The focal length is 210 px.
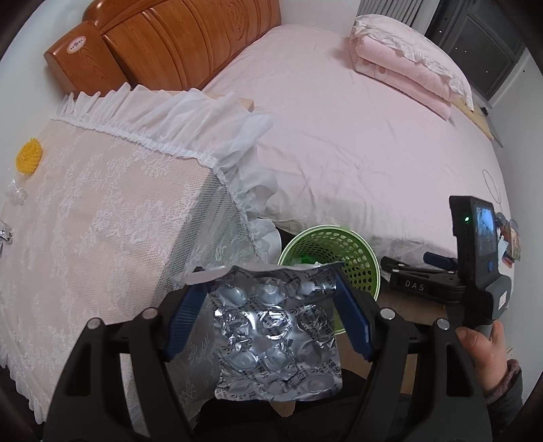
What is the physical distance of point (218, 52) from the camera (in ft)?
2.123

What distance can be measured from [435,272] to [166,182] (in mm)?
296

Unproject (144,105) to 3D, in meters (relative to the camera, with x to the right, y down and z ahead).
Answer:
(-0.181, -0.170, 0.233)

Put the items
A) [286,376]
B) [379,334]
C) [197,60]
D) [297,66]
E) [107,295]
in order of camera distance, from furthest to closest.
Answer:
1. [297,66]
2. [197,60]
3. [107,295]
4. [286,376]
5. [379,334]

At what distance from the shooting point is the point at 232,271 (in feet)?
0.355

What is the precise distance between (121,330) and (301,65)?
3.561 ft

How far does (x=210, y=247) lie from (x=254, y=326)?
162mm

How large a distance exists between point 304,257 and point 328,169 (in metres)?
0.306

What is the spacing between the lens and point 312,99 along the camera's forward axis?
0.691 meters

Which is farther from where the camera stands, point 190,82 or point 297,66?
point 297,66

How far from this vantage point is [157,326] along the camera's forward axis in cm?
6.7

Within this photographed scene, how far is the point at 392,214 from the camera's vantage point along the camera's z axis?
1.777 ft

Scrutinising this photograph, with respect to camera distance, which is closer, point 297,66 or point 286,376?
point 286,376

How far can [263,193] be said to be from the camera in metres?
0.315

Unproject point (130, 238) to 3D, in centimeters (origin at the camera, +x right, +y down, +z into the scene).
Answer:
(-14.0, 1.7, 18.0)

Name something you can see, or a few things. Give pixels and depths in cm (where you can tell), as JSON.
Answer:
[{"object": "bed", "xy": [356, 143], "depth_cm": 62.9}, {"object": "green basket", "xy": [360, 269], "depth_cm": 53.4}, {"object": "spiky yellow ball", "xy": [30, 157]}, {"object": "crumpled silver blister pack", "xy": [277, 335], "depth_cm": 9.8}, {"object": "folded pink quilt", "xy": [407, 66]}, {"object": "lace-covered counter", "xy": [102, 211]}]

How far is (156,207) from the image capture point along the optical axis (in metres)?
0.191

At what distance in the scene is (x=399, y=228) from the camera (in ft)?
1.731
